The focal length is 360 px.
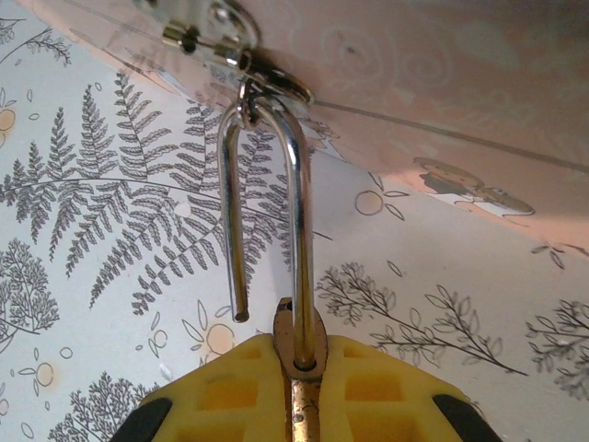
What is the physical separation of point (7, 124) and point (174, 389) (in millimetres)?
176

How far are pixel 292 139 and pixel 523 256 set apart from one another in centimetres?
7.4

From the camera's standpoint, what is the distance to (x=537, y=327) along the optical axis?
9.3 centimetres

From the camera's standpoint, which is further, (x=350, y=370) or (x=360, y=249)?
(x=360, y=249)

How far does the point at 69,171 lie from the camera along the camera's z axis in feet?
0.508

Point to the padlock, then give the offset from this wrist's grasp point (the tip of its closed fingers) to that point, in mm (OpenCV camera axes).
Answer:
[300,341], offset (0, -10, -18)

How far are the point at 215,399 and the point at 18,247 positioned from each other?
13.9 cm

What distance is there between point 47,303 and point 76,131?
75 mm

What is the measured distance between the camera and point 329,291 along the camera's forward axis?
0.366ft

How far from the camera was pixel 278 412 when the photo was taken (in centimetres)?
6.3

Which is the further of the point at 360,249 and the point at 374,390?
the point at 360,249

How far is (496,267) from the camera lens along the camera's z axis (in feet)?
0.322

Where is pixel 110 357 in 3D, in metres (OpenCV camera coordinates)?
(-0.070, 0.052, 0.134)

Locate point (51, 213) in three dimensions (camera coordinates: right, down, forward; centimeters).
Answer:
(-10.7, -0.3, 15.5)

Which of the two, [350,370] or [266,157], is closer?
[350,370]

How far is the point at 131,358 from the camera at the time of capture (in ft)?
0.430

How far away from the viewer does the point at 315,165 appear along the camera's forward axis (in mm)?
119

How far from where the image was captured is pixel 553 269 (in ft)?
0.308
